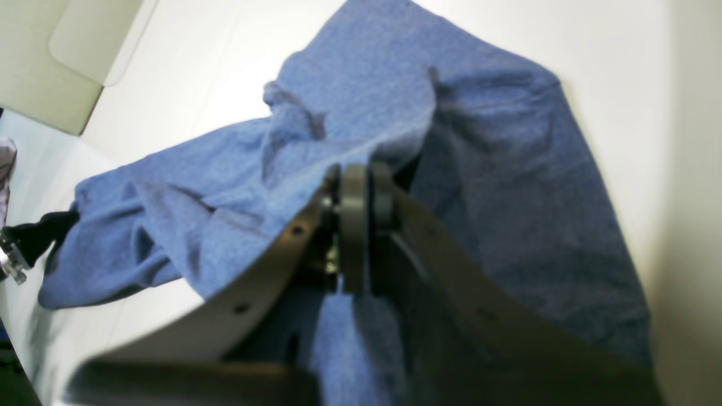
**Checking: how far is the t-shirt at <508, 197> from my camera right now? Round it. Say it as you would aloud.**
seven inches

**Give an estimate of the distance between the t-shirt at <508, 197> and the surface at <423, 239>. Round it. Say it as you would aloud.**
four inches

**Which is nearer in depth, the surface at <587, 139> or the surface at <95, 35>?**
the surface at <587, 139>

